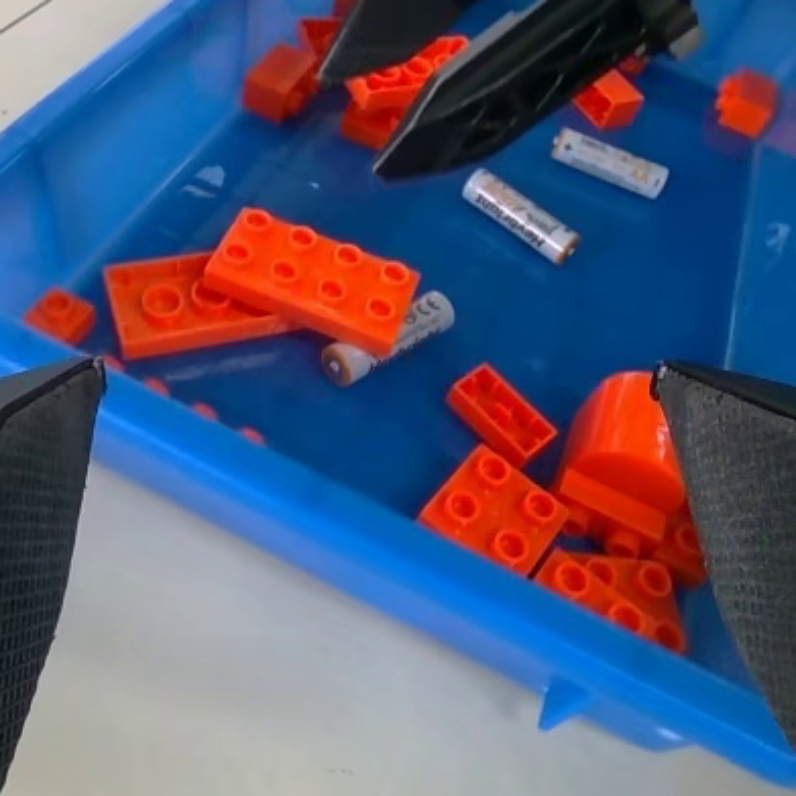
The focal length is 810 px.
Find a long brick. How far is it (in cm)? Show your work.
Position in the image: (314, 277)
Opposite edges: (221, 244), (404, 317)
Size in pixels = √((404 - 221)² + (317 - 244)²) = 197 px
True size ≈ 5.6 cm
Depth = focal length × true size / size in pixels = 810 × 5.6 / 197 = 23.0 cm
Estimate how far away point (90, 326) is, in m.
0.232
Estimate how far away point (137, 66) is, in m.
0.236
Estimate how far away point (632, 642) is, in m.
0.151
